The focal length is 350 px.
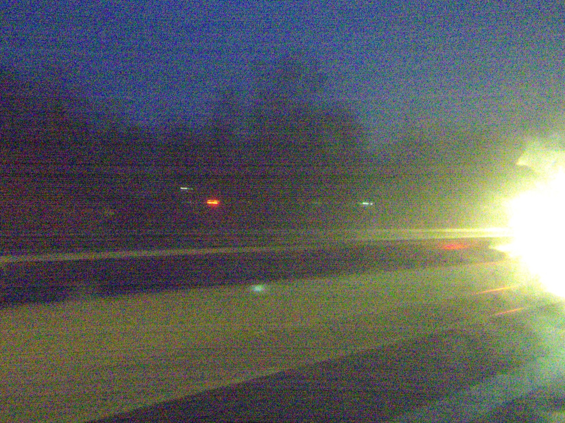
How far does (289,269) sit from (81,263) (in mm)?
3035

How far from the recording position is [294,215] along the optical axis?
124ft

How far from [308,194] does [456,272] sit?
3284 centimetres

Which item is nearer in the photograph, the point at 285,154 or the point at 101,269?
the point at 101,269

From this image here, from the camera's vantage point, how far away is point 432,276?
488cm

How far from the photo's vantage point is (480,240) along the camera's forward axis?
913 centimetres

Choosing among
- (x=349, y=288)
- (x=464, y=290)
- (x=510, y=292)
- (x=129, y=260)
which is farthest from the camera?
(x=510, y=292)

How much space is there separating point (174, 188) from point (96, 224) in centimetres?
1007

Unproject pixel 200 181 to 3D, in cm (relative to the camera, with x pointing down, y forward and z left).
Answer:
(-338, 3985, 949)

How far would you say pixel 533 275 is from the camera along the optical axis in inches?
257

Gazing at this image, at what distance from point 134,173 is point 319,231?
1722 cm

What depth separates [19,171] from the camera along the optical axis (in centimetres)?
2613

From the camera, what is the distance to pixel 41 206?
27828 millimetres

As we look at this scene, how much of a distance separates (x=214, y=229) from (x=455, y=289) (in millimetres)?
18805

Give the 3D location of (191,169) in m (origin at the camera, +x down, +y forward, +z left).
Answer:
(-4.71, 39.66, 10.50)

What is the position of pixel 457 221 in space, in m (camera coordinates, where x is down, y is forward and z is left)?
(1.32, 46.24, -22.49)

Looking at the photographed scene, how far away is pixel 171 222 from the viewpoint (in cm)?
2565

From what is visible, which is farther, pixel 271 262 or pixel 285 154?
pixel 285 154

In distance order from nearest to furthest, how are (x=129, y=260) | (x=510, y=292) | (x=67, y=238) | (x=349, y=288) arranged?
1. (x=349, y=288)
2. (x=129, y=260)
3. (x=510, y=292)
4. (x=67, y=238)

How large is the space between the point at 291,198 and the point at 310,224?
7.45m

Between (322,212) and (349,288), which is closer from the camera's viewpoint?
(349,288)

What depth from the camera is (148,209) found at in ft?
88.6

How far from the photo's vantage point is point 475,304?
5292mm
